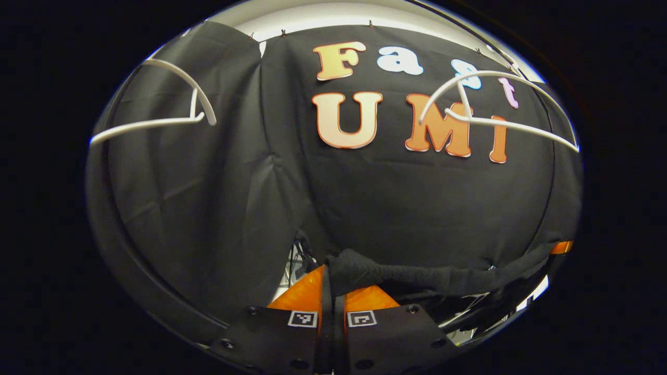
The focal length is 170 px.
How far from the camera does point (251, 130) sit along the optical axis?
0.667 meters

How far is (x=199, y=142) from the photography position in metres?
0.421

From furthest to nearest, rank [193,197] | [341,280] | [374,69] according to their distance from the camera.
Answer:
[374,69], [193,197], [341,280]

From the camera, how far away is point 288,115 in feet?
2.442

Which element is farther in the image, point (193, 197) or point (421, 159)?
point (421, 159)

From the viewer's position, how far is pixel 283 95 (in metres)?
0.707

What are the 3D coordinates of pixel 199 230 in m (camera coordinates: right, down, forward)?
(-0.480, 0.173, 0.442)

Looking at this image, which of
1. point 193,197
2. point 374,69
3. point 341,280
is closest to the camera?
point 341,280

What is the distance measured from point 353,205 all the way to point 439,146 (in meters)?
0.541

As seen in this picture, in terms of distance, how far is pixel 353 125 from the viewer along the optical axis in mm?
689

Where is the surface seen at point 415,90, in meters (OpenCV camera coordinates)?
(0.367, -0.496, 0.552)

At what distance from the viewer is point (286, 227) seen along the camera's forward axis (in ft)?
2.908

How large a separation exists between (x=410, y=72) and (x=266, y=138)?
807mm

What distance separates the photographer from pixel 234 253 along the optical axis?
0.581 m

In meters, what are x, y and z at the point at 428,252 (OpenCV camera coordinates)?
(0.616, 0.466, 0.867)

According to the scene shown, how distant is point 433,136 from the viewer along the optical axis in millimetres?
607

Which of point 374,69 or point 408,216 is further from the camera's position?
point 408,216

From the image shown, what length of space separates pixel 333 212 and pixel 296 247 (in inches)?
13.08

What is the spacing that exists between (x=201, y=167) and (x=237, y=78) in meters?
0.516

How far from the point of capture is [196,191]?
43.4 centimetres

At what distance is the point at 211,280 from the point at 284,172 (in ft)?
2.277

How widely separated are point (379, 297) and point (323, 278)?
0.048 m
